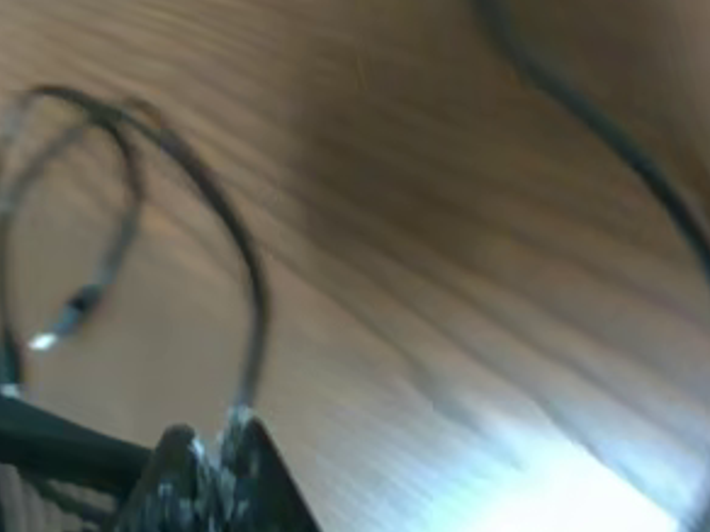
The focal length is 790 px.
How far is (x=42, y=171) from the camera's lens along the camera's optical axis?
39.3cm

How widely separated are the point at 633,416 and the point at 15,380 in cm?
31.1

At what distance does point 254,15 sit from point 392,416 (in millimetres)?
163

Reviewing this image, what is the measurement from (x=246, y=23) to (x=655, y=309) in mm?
182

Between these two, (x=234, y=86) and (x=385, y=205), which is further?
(x=234, y=86)

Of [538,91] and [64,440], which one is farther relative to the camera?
[538,91]

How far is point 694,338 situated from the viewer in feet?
0.752

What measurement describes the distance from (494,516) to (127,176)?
8.27 inches

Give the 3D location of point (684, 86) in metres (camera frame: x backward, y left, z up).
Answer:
(-0.229, -0.086, 0.049)

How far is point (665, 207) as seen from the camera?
232 millimetres

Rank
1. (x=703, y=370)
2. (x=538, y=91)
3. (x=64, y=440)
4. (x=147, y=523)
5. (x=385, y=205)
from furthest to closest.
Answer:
1. (x=385, y=205)
2. (x=538, y=91)
3. (x=703, y=370)
4. (x=64, y=440)
5. (x=147, y=523)

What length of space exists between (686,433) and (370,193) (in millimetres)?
117

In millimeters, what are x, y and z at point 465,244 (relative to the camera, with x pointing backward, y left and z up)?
(-264, -34, 7)

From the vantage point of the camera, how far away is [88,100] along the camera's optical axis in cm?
37.1

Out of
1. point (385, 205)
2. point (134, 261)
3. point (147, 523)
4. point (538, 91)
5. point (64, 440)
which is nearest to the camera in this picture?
point (147, 523)

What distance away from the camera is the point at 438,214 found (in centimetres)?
26.9

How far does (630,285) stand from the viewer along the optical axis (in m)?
0.237

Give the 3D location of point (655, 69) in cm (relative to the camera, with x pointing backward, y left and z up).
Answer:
(-23.2, -8.0, 5.4)

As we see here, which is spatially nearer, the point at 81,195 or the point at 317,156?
the point at 317,156

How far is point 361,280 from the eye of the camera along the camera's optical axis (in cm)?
28.6

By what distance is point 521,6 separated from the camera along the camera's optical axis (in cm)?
25.2

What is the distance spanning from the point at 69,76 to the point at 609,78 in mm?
261

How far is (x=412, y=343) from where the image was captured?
27.5 cm
